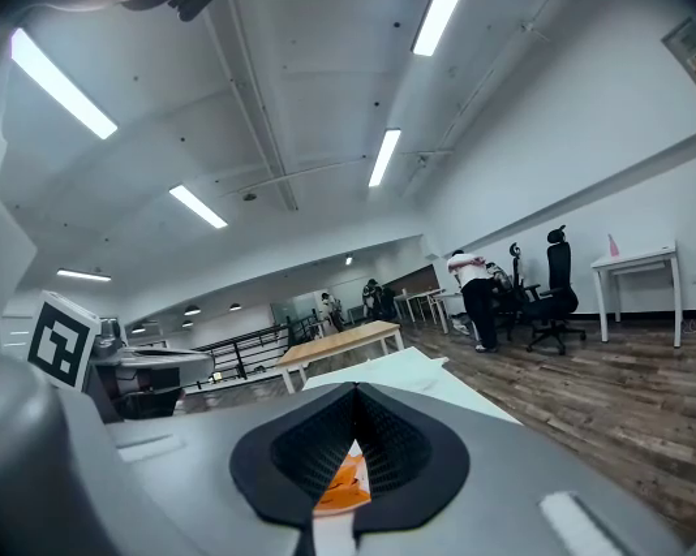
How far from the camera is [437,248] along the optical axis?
150.65 inches

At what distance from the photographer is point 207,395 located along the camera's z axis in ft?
9.911

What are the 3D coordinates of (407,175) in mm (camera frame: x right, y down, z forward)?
(1126, -2022, 3520)

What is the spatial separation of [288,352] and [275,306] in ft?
9.850

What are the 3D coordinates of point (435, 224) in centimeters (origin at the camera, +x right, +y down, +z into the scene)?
(174.0, -109.0, 365.7)

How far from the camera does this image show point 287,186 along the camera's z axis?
3.100 m

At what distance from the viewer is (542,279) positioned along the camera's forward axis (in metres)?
1.817

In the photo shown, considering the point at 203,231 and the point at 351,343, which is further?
the point at 203,231

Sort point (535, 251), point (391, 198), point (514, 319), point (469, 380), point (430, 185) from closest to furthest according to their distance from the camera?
point (469, 380)
point (535, 251)
point (514, 319)
point (430, 185)
point (391, 198)

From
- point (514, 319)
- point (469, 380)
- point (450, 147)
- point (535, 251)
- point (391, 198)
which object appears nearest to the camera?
point (469, 380)

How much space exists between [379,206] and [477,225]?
201.1 centimetres

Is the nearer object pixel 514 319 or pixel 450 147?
pixel 514 319

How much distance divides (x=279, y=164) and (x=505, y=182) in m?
3.044

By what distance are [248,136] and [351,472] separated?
10.067 feet

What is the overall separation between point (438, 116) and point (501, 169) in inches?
43.68

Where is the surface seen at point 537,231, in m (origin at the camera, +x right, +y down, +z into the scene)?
(2.259, -0.614, 1.755)

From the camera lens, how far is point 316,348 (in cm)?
176.9

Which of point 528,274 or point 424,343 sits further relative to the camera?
point 424,343

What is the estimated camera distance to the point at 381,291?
486.3 cm

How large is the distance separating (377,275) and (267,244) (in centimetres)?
282.9

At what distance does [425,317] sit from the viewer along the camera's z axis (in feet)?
15.601

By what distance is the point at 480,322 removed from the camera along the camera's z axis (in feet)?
6.090

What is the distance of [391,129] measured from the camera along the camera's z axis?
6.035 feet
